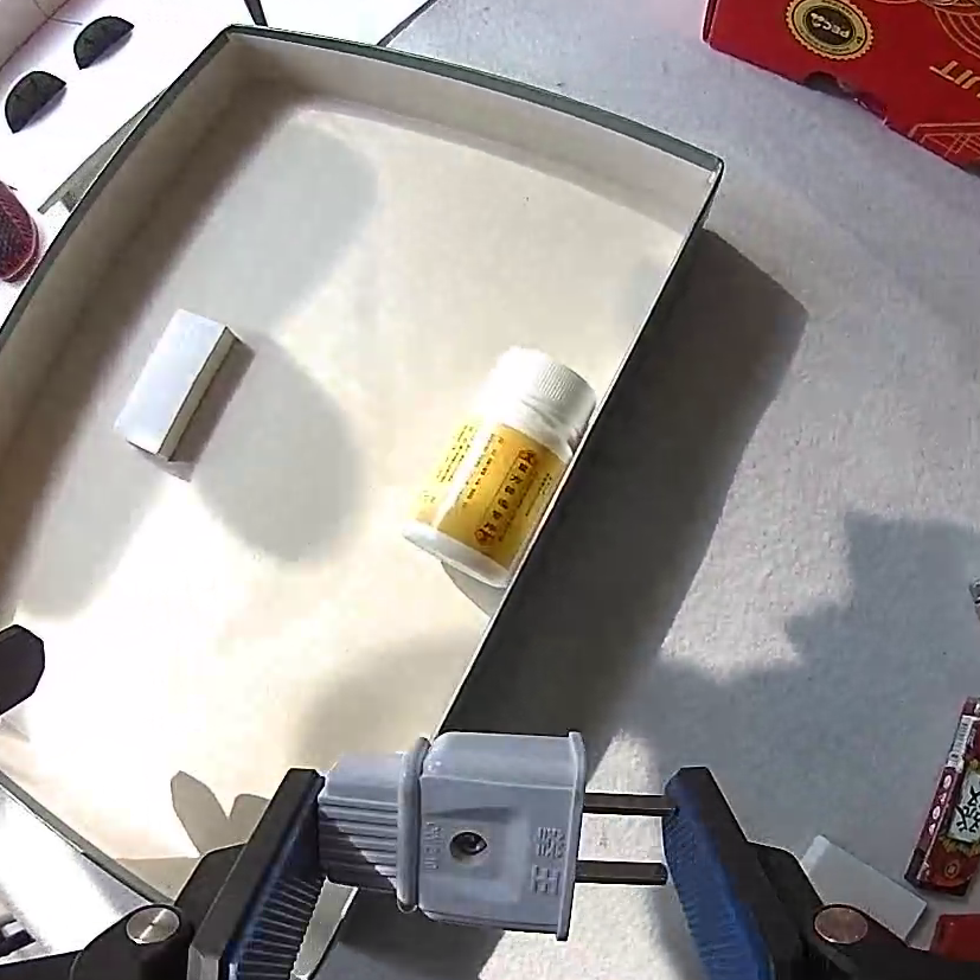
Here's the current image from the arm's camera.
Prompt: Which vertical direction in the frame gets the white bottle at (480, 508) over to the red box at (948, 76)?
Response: Up.

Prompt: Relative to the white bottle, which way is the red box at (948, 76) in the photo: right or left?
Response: Right.

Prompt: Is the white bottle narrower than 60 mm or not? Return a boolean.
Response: True

